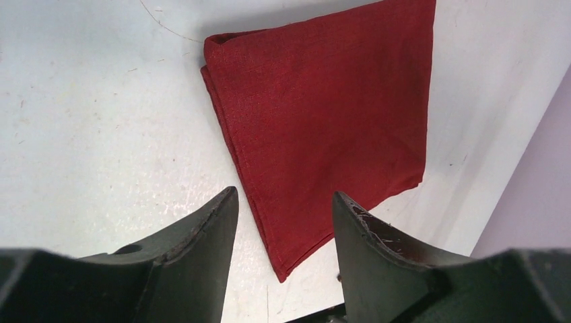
the cloth located at (318, 82) offset from gripper (L/R): 3 centimeters to the right
tool tip to the cloth located at (318, 82) along axis: 13 centimeters
